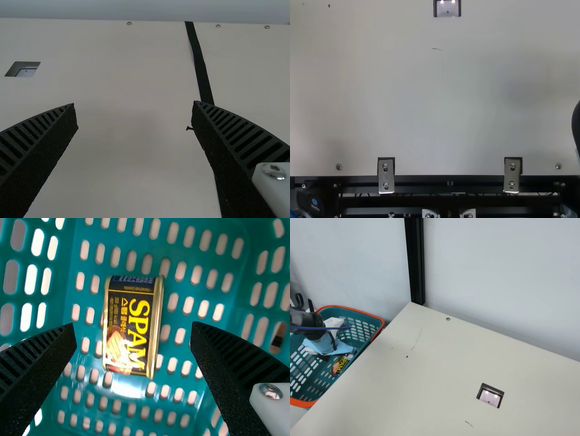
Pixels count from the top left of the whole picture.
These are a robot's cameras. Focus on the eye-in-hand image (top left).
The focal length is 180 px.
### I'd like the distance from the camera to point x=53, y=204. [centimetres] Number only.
24.1

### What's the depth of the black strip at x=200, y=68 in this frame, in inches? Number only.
15.9

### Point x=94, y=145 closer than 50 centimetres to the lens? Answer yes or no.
yes

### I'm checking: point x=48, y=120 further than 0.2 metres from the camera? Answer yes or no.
no

